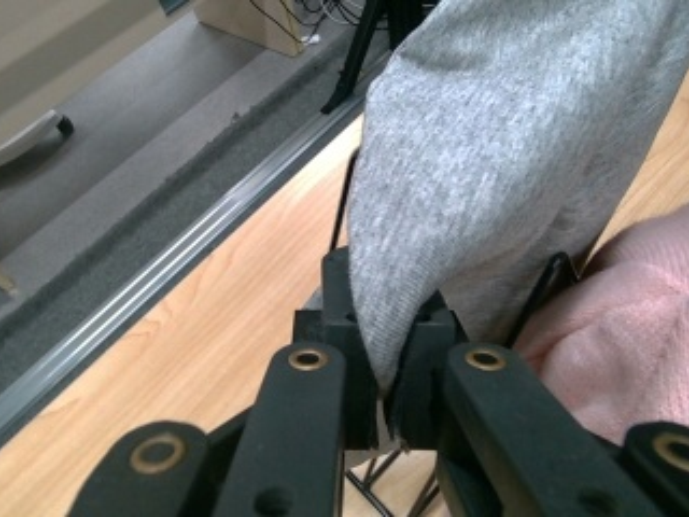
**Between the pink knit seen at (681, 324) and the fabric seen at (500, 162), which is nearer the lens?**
The fabric.

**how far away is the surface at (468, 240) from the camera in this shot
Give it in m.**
~0.084 meters.

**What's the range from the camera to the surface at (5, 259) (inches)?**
~50.8 inches.

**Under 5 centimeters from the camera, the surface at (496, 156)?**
No.

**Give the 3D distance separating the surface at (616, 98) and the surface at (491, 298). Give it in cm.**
~7.0 centimeters.

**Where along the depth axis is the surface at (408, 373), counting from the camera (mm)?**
~83 millimeters.

